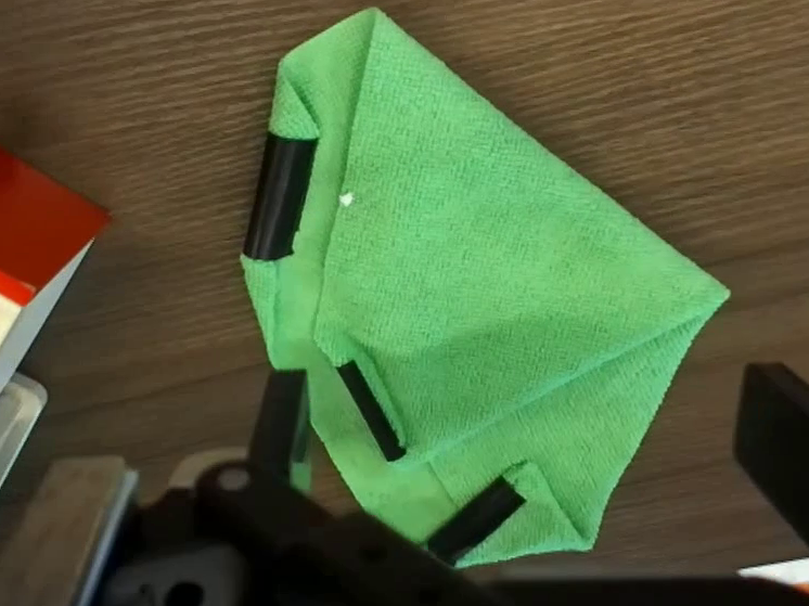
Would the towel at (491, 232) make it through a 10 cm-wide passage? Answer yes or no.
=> no
